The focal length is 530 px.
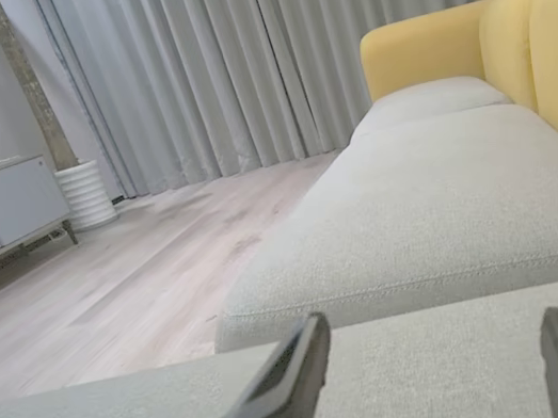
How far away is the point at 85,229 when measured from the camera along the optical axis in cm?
347.9

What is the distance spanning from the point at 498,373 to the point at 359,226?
0.427 meters

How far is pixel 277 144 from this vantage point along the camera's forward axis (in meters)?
3.848

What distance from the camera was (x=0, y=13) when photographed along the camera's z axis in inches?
130.92

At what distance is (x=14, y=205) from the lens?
9.366 feet

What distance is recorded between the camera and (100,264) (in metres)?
2.567

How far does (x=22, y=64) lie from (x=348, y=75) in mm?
1799

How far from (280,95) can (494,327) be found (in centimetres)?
352.3

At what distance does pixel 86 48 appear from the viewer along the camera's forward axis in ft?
13.112

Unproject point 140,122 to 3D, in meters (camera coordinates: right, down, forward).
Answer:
(-0.889, -0.565, 4.046)

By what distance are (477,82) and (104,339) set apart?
161.8 centimetres

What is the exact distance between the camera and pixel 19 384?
154.6cm

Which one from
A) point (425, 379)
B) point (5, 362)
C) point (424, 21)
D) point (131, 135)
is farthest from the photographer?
point (131, 135)

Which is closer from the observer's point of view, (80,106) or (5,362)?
(5,362)

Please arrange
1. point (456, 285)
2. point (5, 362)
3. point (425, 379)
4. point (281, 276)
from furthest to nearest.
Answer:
point (5, 362)
point (281, 276)
point (456, 285)
point (425, 379)

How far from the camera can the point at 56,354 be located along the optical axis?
1.672 meters

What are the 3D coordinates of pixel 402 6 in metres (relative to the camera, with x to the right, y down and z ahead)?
(0.777, -1.272, 3.418)

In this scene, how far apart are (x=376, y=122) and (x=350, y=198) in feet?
3.563

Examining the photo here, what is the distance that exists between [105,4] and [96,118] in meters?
0.726

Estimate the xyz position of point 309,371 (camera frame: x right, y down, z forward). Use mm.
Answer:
(5, 29, 94)

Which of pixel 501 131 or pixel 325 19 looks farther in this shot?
pixel 325 19

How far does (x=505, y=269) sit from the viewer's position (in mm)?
520

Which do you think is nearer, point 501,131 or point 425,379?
point 425,379
